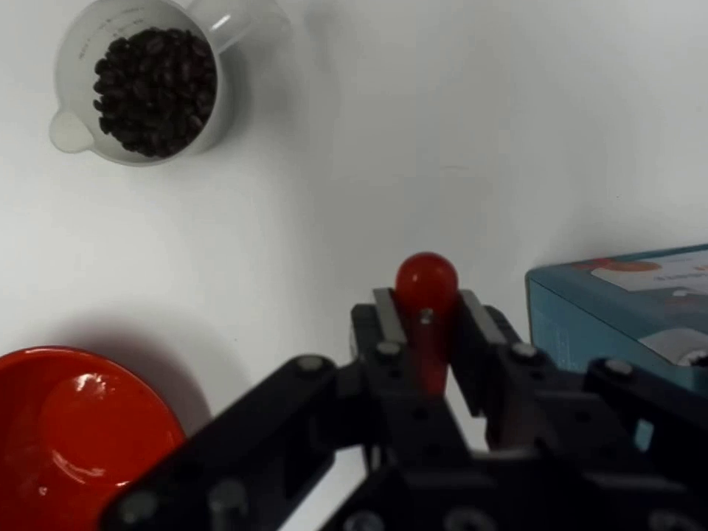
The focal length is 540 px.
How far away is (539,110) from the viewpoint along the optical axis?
34.4cm

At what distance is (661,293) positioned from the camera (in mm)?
266

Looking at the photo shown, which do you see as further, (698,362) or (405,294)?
(698,362)

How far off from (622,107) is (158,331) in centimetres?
33.5

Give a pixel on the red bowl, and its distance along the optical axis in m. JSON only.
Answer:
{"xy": [64, 435], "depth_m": 0.375}

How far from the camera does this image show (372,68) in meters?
0.338

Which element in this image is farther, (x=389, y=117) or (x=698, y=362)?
(x=389, y=117)

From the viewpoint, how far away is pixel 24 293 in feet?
1.188

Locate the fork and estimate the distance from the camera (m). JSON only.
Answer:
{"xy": [427, 279], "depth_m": 0.158}

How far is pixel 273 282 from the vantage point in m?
0.363

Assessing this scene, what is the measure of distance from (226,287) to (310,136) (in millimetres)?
115

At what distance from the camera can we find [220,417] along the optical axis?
103mm

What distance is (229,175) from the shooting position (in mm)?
349

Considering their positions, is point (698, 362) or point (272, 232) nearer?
point (698, 362)

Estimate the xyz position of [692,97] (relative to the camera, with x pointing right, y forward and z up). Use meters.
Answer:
(0.206, 0.345, 0.103)

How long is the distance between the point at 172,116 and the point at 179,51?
0.035 metres

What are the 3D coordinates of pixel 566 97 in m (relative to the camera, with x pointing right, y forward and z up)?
(0.131, 0.343, 0.104)

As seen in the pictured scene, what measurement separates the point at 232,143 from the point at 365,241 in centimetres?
10.7

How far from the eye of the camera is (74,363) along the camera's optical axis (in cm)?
34.4
